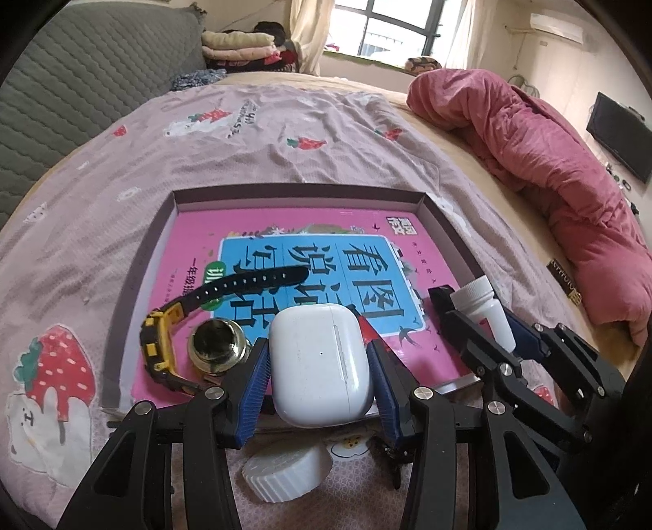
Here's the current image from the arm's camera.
Which is nearest the camera out of the surface at (412, 425) and the surface at (319, 401)?
The surface at (412, 425).
how far away is the white earbud case at pixel (322, 363) from the surface at (263, 484)
Measure in centimetres.
7.2 cm.
Looking at this photo, is the surface at (419, 275) or the white earbud case at pixel (322, 363) farther from where the picture was taken?
The surface at (419, 275).
what is distance between the tray at pixel (302, 192) and the surface at (419, 275)
Measure in centimetres.
15.1 cm.
